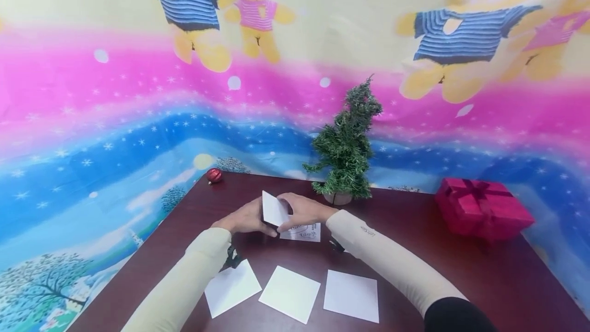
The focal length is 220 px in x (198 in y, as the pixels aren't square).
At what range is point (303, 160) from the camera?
0.75 m

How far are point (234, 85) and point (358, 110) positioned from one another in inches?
13.16

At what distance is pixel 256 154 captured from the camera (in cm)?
73.3

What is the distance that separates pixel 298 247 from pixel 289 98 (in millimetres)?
448

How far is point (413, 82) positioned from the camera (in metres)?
0.51

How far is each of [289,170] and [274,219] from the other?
0.954 ft

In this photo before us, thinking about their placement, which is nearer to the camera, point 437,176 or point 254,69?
point 254,69

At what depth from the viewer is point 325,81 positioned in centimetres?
56.5

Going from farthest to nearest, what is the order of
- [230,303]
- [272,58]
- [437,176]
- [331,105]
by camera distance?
[437,176], [331,105], [272,58], [230,303]

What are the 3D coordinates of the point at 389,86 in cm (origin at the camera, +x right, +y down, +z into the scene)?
(24.7, -22.3, 54.9)

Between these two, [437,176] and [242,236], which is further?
[437,176]

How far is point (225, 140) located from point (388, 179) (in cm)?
57.3

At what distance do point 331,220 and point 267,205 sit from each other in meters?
0.16

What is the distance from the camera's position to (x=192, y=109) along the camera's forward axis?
67.4cm

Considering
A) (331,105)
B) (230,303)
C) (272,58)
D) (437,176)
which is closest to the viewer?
(230,303)

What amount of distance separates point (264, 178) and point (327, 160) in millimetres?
292

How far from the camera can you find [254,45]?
535 mm

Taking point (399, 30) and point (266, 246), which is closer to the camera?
point (399, 30)

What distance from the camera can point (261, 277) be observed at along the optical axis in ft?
1.64

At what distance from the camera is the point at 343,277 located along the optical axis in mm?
501

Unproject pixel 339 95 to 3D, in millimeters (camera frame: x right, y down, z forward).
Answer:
(131, -212, 588)

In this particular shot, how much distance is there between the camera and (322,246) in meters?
0.57

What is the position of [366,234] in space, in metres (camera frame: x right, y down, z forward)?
(0.142, 0.145, 0.412)
